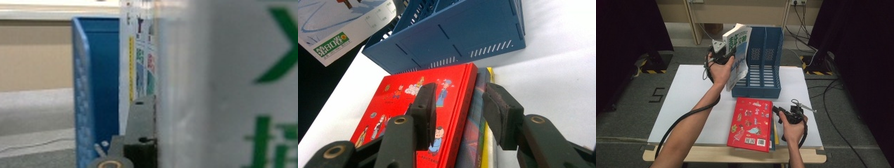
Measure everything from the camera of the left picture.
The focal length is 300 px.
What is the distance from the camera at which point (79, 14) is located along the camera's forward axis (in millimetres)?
1381

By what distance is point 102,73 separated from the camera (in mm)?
295

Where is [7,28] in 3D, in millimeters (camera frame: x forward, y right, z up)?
(1311, -606, 239)

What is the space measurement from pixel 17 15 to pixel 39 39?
13.6 cm

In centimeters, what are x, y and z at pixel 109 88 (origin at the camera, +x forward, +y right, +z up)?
(30.5, -4.0, -0.5)

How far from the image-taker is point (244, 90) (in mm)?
43

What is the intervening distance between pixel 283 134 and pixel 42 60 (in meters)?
1.48

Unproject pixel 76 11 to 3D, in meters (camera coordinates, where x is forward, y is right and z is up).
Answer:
(1.379, -0.326, 0.326)

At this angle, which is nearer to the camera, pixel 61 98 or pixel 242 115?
pixel 242 115

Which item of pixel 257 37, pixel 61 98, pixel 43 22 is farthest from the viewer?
pixel 61 98

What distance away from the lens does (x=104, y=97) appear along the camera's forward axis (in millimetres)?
308

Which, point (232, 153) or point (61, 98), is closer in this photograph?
point (232, 153)

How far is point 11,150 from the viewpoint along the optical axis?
5.073 ft

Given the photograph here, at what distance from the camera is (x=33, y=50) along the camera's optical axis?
1.40 meters

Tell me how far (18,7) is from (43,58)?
0.25m

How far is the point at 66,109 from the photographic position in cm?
199.3

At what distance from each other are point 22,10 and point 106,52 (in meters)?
1.16

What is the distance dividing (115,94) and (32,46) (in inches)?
47.12

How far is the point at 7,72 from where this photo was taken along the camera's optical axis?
4.602ft

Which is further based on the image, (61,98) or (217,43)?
(61,98)

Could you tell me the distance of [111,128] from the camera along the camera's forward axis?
327 millimetres

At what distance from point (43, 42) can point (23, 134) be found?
604 millimetres

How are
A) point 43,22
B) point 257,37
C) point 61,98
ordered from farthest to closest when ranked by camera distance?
point 61,98
point 43,22
point 257,37
